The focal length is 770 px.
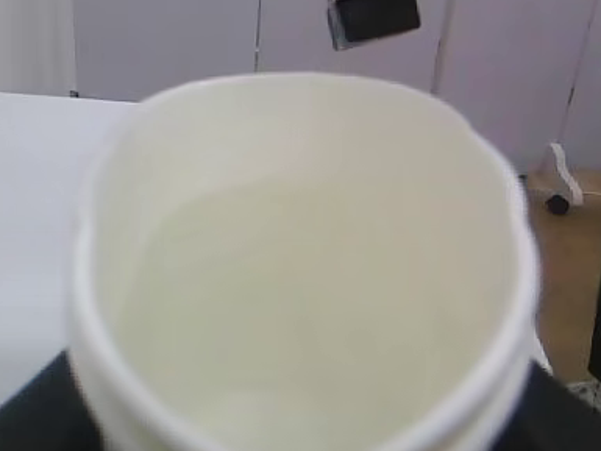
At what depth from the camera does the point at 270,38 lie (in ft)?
5.51

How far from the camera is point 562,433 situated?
79 millimetres

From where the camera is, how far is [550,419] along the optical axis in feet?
0.27

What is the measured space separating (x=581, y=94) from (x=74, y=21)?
1243mm

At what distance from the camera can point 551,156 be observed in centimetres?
201.4

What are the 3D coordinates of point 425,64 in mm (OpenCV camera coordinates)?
(297, -383, 1814)

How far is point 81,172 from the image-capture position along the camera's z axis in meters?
0.43

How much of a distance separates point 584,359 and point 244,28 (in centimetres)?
96.2

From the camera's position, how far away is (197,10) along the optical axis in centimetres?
162.6

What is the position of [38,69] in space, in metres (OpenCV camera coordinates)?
(-0.480, -0.286, 1.380)

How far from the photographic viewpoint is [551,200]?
2.02 meters

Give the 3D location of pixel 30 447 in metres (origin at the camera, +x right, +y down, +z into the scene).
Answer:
(-0.026, 0.021, 0.075)

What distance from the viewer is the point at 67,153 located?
0.45m

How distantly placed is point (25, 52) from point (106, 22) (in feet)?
1.06

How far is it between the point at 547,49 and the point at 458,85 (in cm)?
23.3

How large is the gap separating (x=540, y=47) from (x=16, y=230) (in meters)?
1.70

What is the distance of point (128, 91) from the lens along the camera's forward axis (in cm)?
167.7

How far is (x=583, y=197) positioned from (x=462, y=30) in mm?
569
